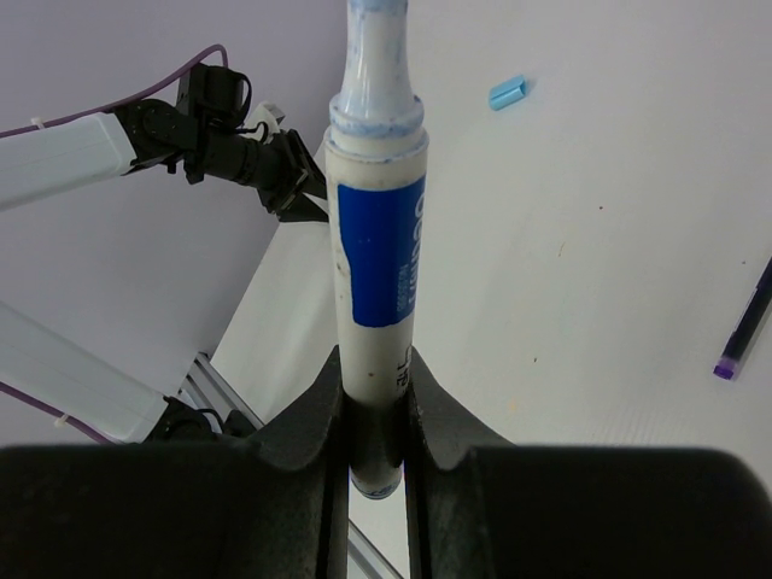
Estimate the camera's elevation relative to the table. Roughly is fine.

13 in

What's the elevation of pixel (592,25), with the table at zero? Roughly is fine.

0 in

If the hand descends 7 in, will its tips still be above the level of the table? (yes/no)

Yes

